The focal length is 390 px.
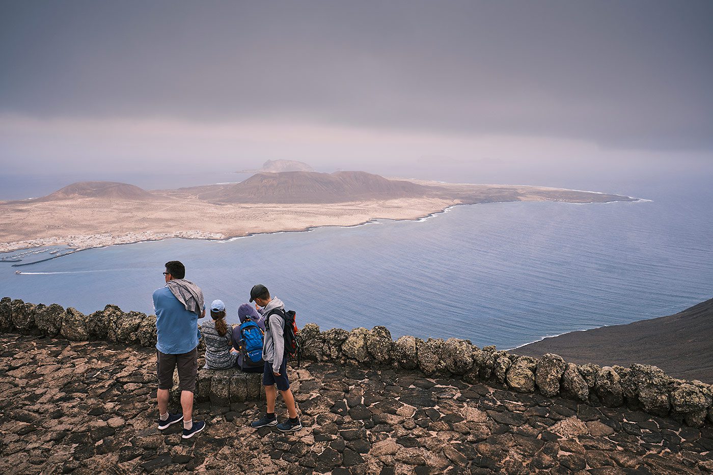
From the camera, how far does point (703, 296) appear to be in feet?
144

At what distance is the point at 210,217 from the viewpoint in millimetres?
79688

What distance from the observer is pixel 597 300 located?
1719 inches

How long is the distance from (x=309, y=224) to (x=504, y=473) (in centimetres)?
7647

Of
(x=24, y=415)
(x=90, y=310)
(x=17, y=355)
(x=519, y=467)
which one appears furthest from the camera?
(x=90, y=310)

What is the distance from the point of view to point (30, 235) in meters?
56.0

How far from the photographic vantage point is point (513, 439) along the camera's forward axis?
16.4ft

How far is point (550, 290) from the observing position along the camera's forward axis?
4734cm

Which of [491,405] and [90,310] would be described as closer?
[491,405]

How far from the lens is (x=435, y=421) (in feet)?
17.7

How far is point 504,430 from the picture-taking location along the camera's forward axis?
17.0 feet

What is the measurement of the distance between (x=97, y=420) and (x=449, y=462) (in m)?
4.75

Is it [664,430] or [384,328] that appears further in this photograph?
[384,328]

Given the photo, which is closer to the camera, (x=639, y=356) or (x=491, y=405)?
(x=491, y=405)

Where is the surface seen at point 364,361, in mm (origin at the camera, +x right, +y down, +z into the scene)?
(141, 2215, 6949)

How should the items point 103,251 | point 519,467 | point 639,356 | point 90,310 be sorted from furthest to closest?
point 103,251 > point 90,310 > point 639,356 > point 519,467

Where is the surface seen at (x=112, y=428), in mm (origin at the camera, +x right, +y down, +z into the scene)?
(-3248, 2547, 5164)

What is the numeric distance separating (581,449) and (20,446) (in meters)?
6.95

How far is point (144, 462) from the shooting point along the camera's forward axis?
457 centimetres

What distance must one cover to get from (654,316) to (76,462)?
1903 inches

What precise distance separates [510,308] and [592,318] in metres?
7.56

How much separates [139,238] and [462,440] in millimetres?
65694

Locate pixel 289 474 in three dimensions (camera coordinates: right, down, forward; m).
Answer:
(-0.77, 2.71, 4.43)
